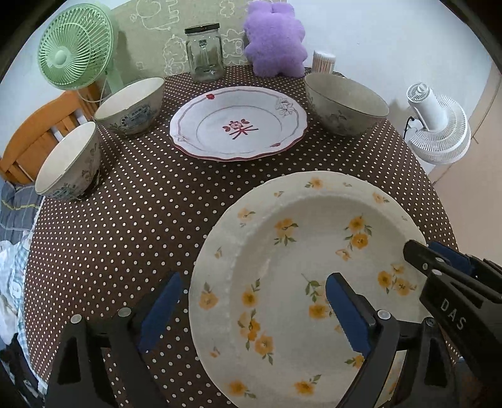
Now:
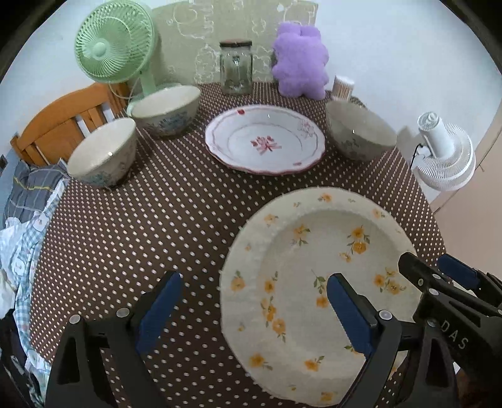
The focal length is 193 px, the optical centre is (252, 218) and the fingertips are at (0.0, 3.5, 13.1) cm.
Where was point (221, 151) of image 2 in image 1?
[188, 142]
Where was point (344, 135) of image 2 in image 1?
[328, 109]
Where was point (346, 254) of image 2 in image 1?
[343, 250]
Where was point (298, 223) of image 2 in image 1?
[281, 217]
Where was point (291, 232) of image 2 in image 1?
[274, 229]
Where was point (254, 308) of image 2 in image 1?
[230, 327]
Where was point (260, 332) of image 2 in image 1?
[240, 355]
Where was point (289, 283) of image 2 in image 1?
[275, 293]
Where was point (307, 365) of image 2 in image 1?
[300, 387]
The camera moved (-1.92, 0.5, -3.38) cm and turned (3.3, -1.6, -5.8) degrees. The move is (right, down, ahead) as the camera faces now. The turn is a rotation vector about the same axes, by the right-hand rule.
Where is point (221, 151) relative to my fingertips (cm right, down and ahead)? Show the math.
Same point in image 1: (188, 142)
Lens distortion: too large to triangulate
Depth by eye: about 23.6 cm
Right of the camera: about -4.0 cm
Down from the camera: about -8.5 cm
Offset = (right, down, depth) - fingertips = (-4.0, -8.5, 23.6) - (0.0, 3.5, 13.1) = (-4.0, -12.0, 10.5) cm
Is that point where the fingertips would close? no
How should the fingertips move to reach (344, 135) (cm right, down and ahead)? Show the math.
Same point in image 1: (328, 109)
Lens distortion: too large to triangulate
Depth by eye: about 22.2 cm
Right of the camera: about 12.3 cm
Down from the camera: about -11.1 cm
Offset = (right, down, depth) - fingertips = (12.3, -11.1, 22.2) - (0.0, 3.5, 13.1) = (12.3, -14.6, 9.1) cm
Is that point where the fingertips would close? no
